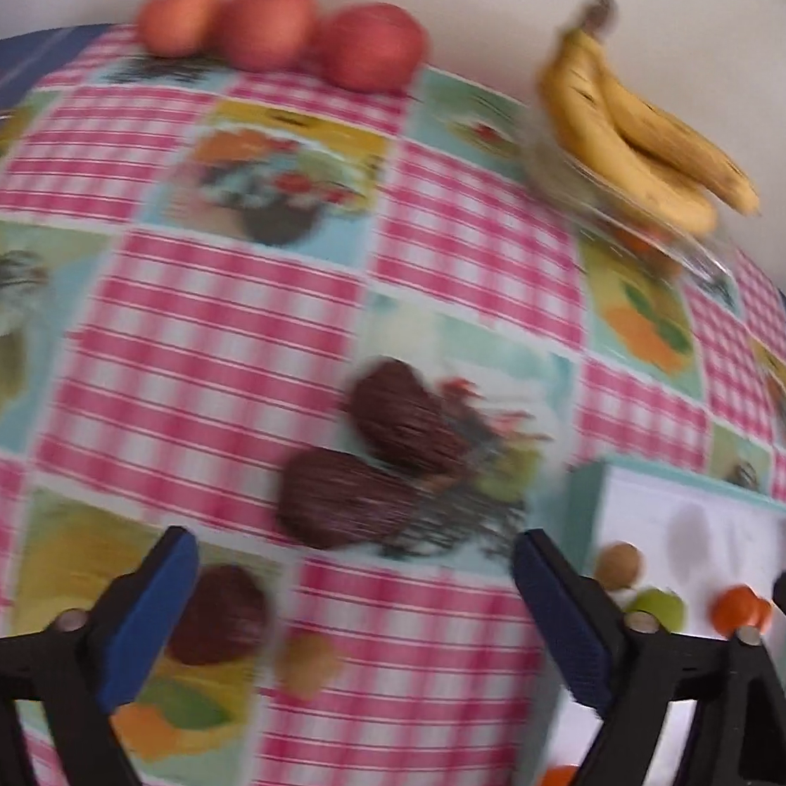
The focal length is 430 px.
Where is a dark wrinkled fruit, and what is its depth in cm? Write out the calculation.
Pixel: (334, 499)
Edges: (330, 548), (358, 458)
Apparent span = sqrt((358 - 330)**2 + (548 - 458)**2) = 94 px
True span ~ 3.3 cm
Depth = focal length * true span / apparent span = 430 * 3.3 / 94 = 15.1 cm
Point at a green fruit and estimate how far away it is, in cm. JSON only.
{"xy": [654, 601], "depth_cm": 14.6}
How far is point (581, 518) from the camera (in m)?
0.169
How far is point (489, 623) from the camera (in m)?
0.166
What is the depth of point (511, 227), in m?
0.223
